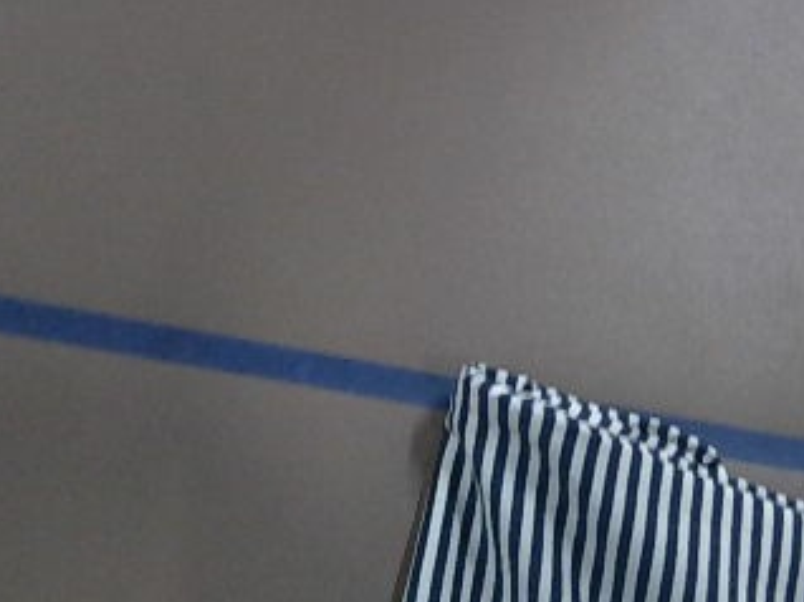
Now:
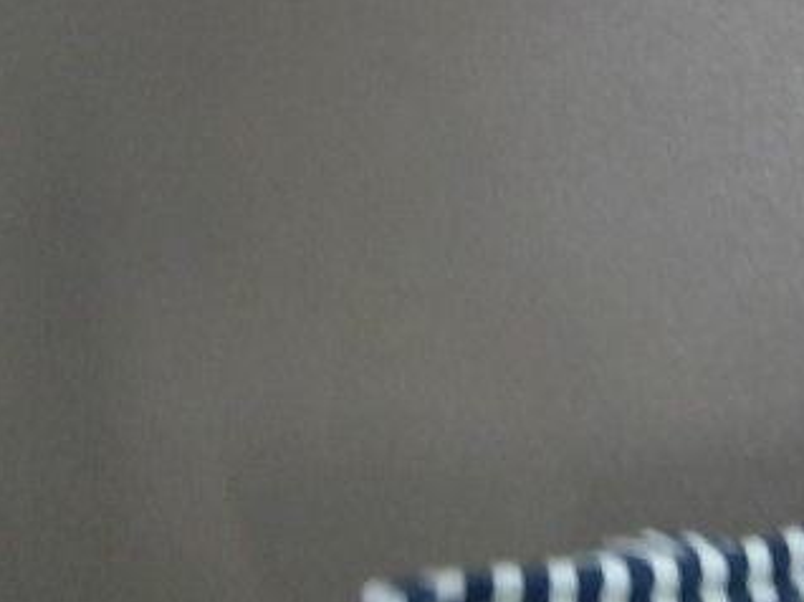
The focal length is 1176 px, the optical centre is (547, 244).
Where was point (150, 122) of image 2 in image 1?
out of view
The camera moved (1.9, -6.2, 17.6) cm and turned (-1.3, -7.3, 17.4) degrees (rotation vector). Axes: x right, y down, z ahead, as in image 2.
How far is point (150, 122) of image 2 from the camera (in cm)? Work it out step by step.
In image 1: out of view, so can't triangulate
Depth ≈ 21.1 cm
